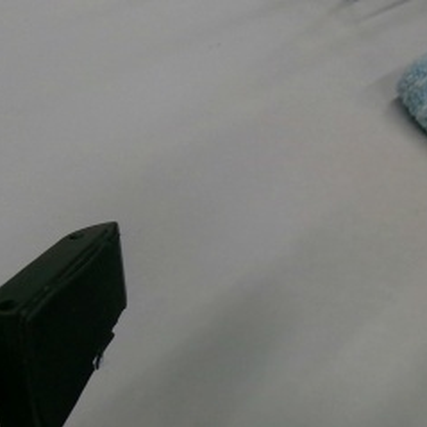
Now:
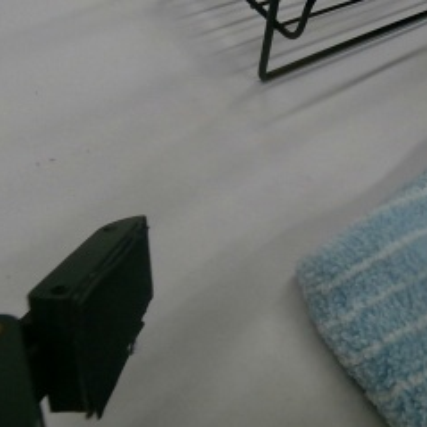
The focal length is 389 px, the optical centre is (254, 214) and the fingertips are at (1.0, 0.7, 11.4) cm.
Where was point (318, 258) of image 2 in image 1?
[414, 64]
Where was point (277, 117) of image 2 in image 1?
[363, 17]
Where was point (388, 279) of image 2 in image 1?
out of view
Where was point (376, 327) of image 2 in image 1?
out of view
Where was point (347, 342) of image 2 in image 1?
out of view
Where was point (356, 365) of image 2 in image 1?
out of view
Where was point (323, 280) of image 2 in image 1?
[419, 78]
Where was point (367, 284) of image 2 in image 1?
out of view
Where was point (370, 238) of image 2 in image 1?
out of view
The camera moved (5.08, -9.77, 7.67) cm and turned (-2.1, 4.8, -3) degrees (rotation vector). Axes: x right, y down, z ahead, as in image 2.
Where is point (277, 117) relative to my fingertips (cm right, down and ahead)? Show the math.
Match in image 1: (363, 17)
Lens distortion: small
Without the rotation = (363, 17) rotated by (2.1, -4.8, 3) degrees = (341, 8)
Shift in y = 8 - 117 = -109 px
Pixels from centre = 8 - 214 = -206 px
Depth = (focal length * move down - pixels from centre * move ahead) / shift = (389 * (-9.77) - (-206) * 7.67) / (-109) = (-3800.53 - (-1580.02)) / (-109) = -2220.51 / (-109) = 20.4 cm
Right of the camera = (x - centre x) * depth / focal length = (277 - 254) * 20.4 / 389 = 1.2 cm
Down from the camera = (y - centre y) * depth / focal length = (117 - 214) * 20.4 / 389 = -5.1 cm
Offset = (right, down, depth) - fingertips = (1.2, -5.1, 20.4) - (1.0, 0.7, 11.4) = (0.2, -5.8, 9.0) cm
Would the fingertips close on that exact spot? no
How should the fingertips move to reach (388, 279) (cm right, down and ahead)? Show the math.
Match in image 1: out of view, so can't triangulate
Depth by eye ≈ 13.9 cm
Right of the camera = (x - centre x) * depth / focal length = (388 - 254) * 13.9 / 389 = 4.8 cm
Down from the camera = (y - centre y) * depth / focal length = (279 - 214) * 13.9 / 389 = 2.3 cm
Offset = (right, down, depth) - fingertips = (4.8, 2.3, 13.9) - (1.0, 0.7, 11.4) = (3.8, 1.6, 2.5) cm
Would the fingertips close on that exact spot? no
